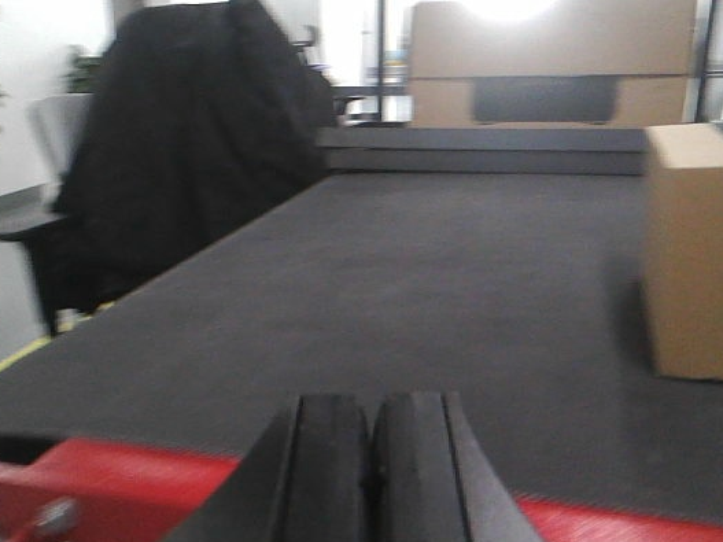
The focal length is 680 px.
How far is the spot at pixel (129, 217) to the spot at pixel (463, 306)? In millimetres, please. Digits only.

724

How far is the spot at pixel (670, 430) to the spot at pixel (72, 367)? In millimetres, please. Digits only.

422

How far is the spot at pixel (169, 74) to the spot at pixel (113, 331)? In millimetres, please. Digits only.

633

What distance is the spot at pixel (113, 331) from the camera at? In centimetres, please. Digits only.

59

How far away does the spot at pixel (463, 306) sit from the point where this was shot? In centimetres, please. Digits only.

60

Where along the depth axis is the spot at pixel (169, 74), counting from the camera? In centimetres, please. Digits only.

109

